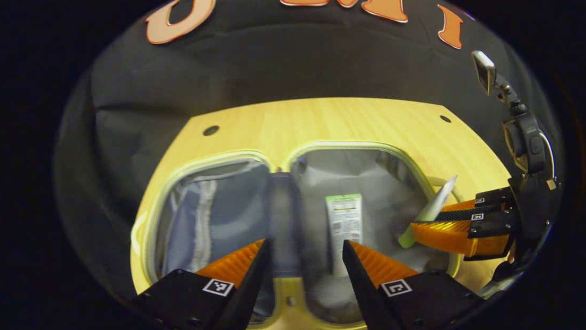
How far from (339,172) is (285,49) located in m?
0.395

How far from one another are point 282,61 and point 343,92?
237mm

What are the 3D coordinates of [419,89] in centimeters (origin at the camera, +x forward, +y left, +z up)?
(46.8, -48.7, 35.0)

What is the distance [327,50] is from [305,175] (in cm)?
40.1

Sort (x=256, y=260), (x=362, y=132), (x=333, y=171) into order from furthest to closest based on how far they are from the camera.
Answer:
(x=362, y=132) > (x=333, y=171) > (x=256, y=260)

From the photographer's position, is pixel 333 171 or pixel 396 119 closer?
pixel 333 171

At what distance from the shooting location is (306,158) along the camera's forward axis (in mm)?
289

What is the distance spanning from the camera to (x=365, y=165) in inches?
11.13

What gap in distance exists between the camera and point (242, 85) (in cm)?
45.6

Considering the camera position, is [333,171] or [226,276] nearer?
[226,276]

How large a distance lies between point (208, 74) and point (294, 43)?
265mm

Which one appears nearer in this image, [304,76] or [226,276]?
[226,276]

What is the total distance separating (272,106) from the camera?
519 mm

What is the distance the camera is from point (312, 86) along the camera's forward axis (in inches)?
19.11

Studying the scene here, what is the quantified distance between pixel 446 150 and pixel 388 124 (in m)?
0.211

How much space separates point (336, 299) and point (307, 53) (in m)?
0.590

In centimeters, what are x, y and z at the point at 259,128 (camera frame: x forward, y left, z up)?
(44.9, 9.3, 11.4)

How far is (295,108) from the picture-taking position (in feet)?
1.645

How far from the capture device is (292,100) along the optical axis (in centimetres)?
53.0

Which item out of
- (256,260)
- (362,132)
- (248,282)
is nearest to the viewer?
(248,282)

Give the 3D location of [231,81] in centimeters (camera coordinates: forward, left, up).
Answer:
(43.1, 18.9, 28.6)

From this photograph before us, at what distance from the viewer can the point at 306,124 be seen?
1.473ft

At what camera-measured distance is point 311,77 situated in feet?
1.485
